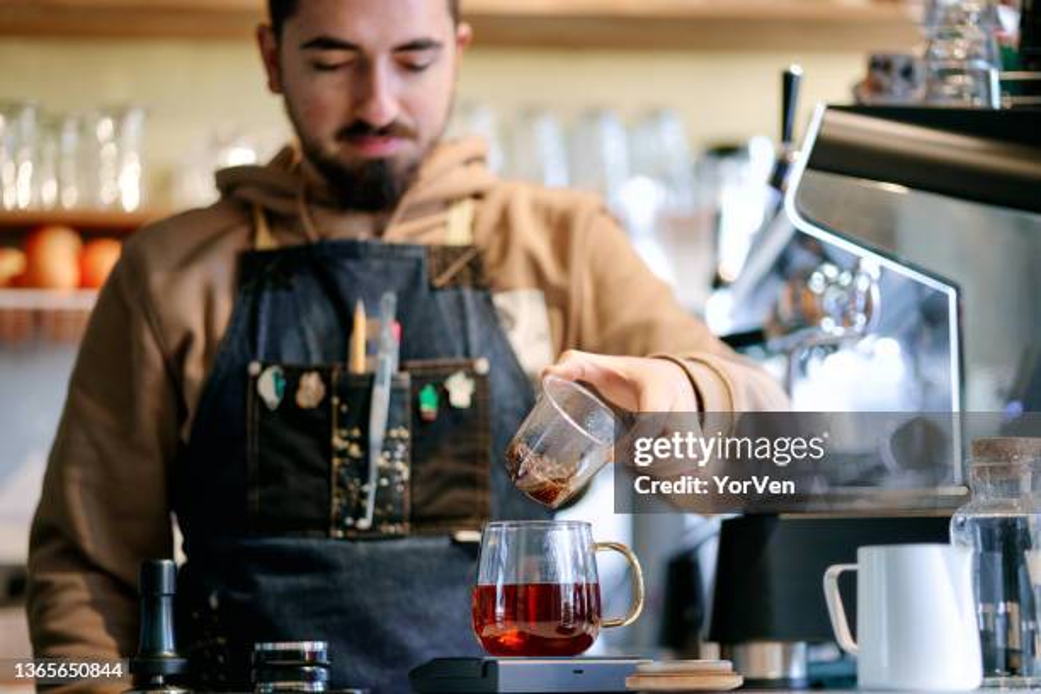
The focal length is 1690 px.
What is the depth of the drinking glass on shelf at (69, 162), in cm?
350.4
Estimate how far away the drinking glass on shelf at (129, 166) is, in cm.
351.2
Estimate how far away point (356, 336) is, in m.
1.914
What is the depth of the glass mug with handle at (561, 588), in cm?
121.9
